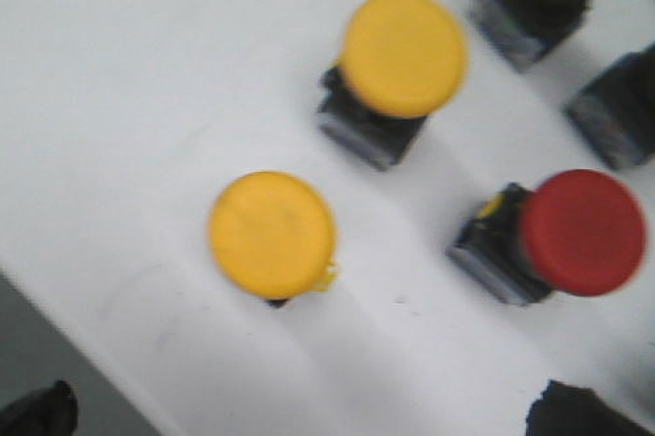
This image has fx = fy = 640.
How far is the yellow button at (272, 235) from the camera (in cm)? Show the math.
True size ~ 3.7 cm
Edges: (272, 172), (272, 298)
Apparent size = 298 - 172 = 126 px
Depth = focal length * true size / apparent size = 640 * 3.7 / 126 = 18.8 cm
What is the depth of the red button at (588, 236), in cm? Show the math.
True size ~ 3.7 cm
Edges: (538, 187), (629, 277)
Apparent size = sqrt((629 - 538)**2 + (277 - 187)**2) = 128 px
Depth = focal length * true size / apparent size = 640 * 3.7 / 128 = 18.5 cm
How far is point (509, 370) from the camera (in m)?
0.260
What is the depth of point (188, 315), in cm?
25.2
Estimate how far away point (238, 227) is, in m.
0.184
